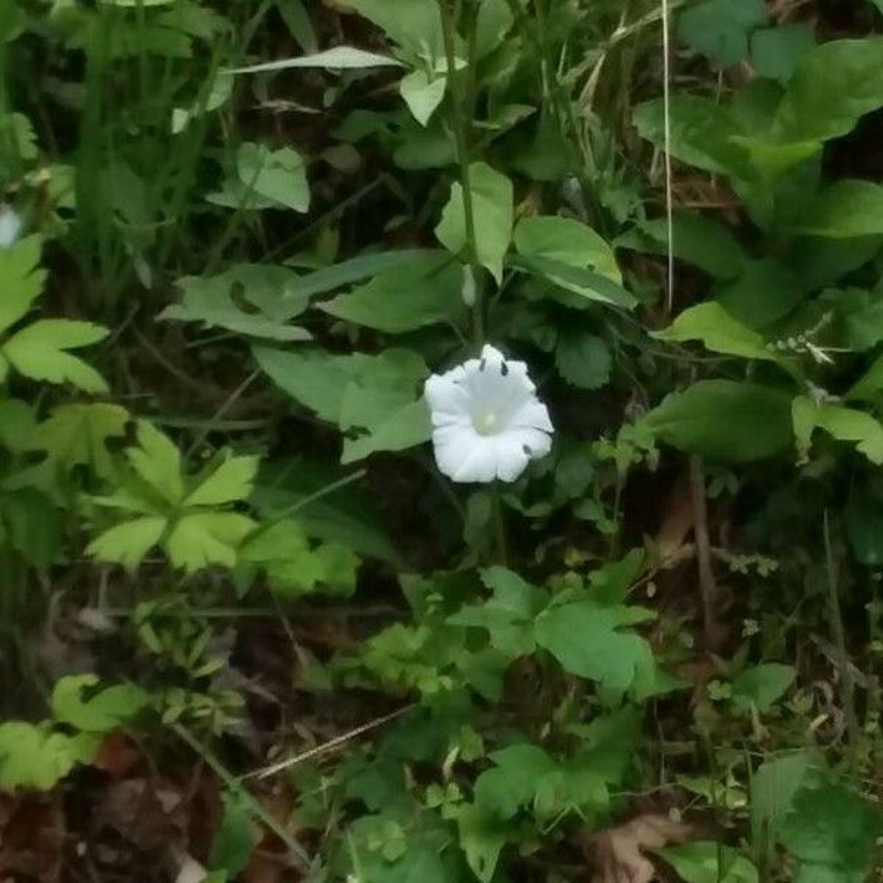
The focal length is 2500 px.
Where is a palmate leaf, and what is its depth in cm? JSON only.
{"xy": [81, 436], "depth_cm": 107.9}
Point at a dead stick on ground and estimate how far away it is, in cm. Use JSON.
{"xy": [704, 555], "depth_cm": 114.0}
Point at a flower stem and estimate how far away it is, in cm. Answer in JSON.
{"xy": [499, 526], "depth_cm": 109.2}
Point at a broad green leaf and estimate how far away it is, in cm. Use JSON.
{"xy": [327, 61], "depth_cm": 112.0}
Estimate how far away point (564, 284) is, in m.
1.102
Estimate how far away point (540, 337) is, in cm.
112.4
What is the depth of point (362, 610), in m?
1.133
